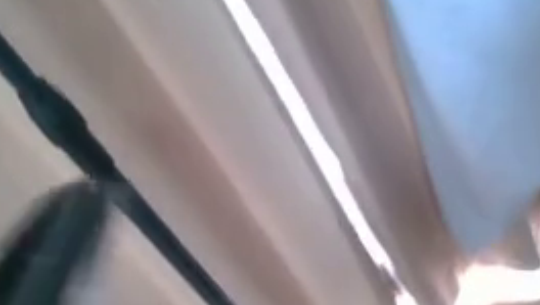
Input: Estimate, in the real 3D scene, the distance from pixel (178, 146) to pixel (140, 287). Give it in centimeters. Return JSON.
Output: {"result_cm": 26.3}
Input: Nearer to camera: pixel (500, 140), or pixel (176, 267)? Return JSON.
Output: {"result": "pixel (176, 267)"}
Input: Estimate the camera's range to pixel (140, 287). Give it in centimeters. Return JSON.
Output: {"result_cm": 98.8}
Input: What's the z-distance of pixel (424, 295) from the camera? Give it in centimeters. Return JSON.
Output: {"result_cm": 109.5}
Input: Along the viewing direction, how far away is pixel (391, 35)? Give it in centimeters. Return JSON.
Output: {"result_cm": 75.2}
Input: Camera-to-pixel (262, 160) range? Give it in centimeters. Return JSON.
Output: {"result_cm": 86.2}
